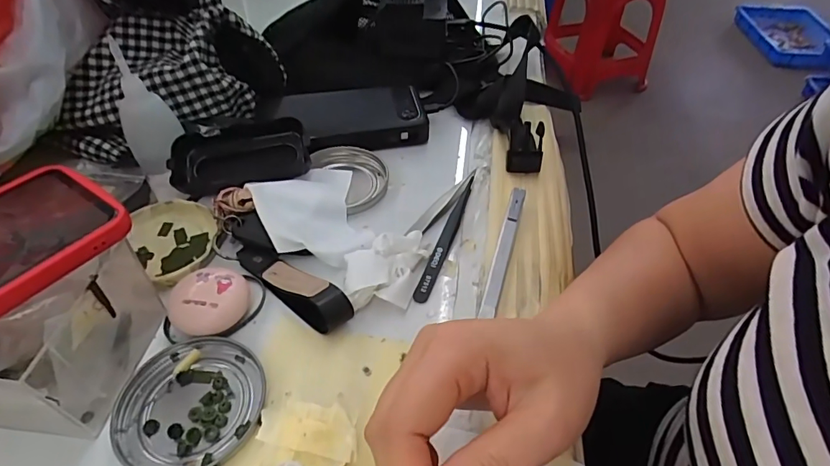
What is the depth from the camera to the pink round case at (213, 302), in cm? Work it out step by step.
Edges: (166, 302), (250, 302)
Real size across the view ≈ 5.4 cm
Size in pixels = 250 - 166 = 84 px
Focal length ≈ 470 px
Distance = focal length * real size / size in pixels = 470 * 5.4 / 84 = 30.2 cm
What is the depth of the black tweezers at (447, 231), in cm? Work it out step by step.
Edges: (473, 178), (417, 303)
Real size across the view ≈ 10.4 cm
Size in pixels = sqrt((473 - 417)^2 + (303 - 178)^2) = 137 px
Distance = focal length * real size / size in pixels = 470 * 10.4 / 137 = 35.7 cm
